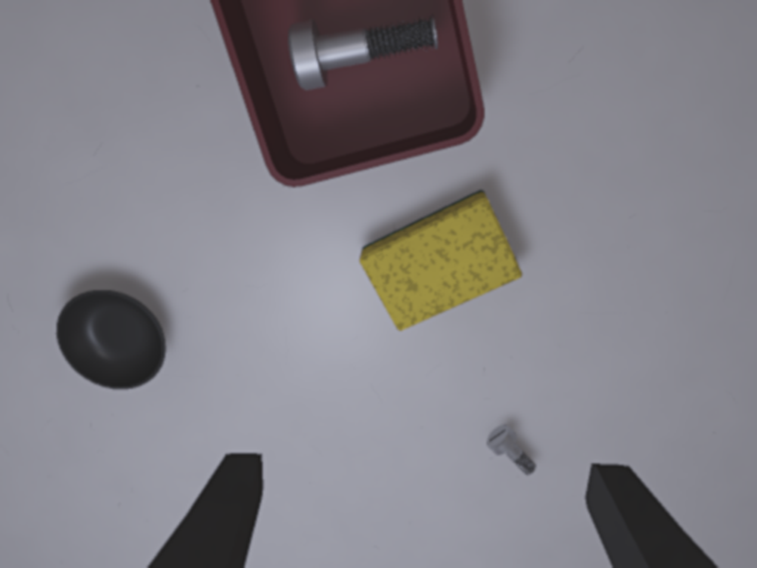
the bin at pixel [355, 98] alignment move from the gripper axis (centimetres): left 2 and up 3
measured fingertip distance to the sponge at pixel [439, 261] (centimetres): 31
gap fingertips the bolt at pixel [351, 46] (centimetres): 31
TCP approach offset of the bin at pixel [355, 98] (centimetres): 33
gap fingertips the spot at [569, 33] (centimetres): 35
